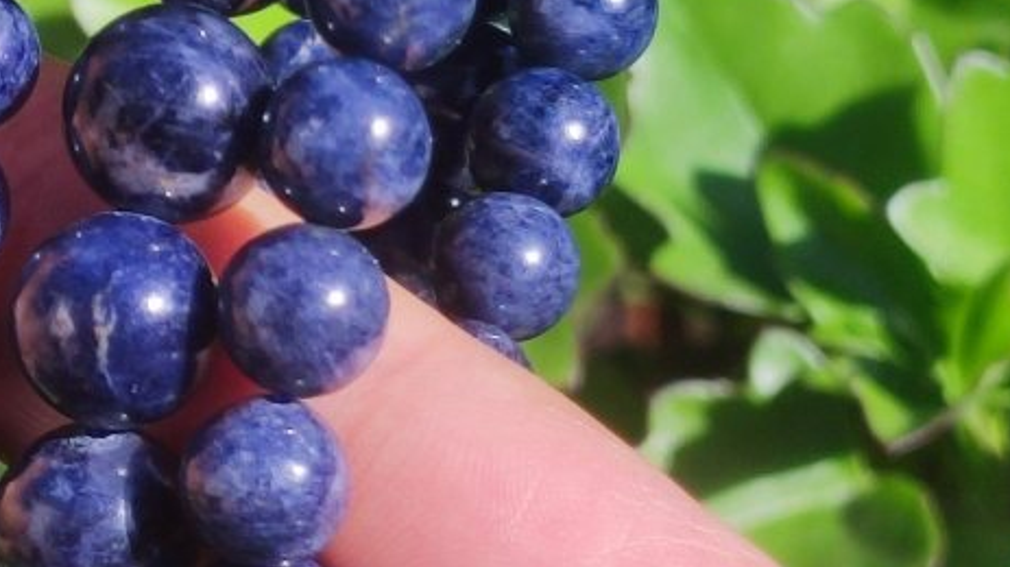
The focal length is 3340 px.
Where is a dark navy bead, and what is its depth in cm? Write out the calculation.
Position in the image: (114, 317)
Endpoints: (81, 421), (149, 216)
Size in the image = √((149 - 81)² + (421 - 216)²) = 216 px
True size ≈ 1.1 cm
Depth = focal length × true size / size in the image = 3340 × 1.1 / 216 = 17.0 cm
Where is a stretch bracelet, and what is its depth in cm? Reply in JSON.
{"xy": [365, 53], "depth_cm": 17.2}
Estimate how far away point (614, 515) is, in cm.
17.1
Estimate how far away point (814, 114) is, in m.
0.209
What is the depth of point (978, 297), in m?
0.197
